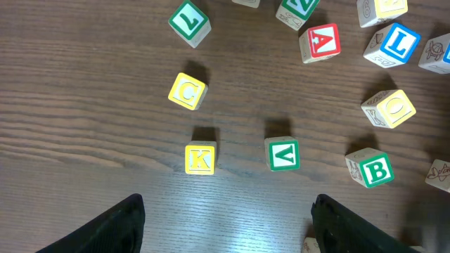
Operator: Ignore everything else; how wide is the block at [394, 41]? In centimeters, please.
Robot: About 4.0 centimeters
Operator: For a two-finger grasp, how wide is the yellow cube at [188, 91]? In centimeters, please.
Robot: About 3.3 centimeters
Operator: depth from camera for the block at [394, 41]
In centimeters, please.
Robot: About 22.0 centimeters
